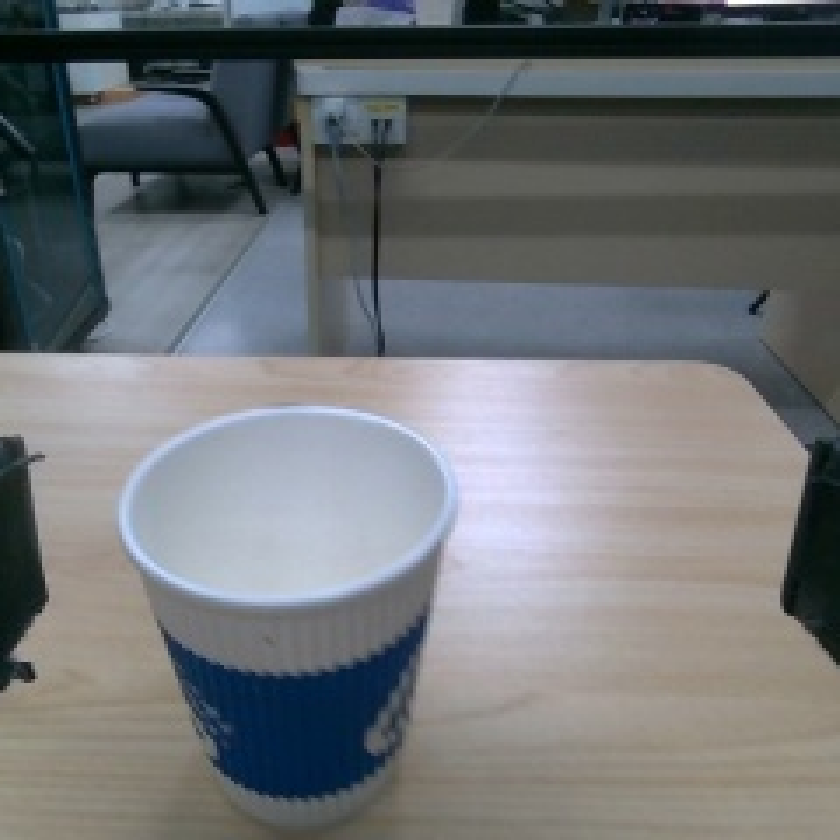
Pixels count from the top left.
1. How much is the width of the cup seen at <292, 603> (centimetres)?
Close to 6.6 centimetres.
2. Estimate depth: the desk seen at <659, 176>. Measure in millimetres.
Roughly 1389 millimetres from the viewpoint.
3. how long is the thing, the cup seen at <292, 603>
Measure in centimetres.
Around 10.2 centimetres long.
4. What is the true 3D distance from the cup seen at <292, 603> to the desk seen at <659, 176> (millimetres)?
Best guess: 1452 millimetres.
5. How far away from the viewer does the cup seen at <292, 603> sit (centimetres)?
The depth is 15.0 centimetres.
